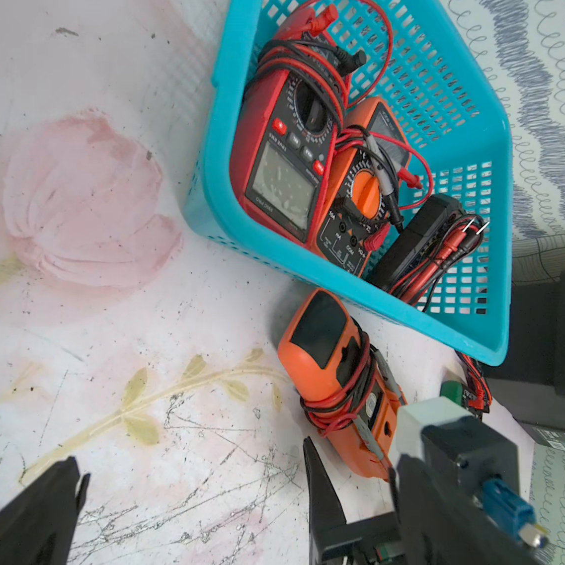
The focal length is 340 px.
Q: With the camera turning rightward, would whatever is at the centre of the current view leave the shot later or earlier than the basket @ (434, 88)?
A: earlier
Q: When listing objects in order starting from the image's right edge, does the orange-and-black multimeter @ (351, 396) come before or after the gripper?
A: before
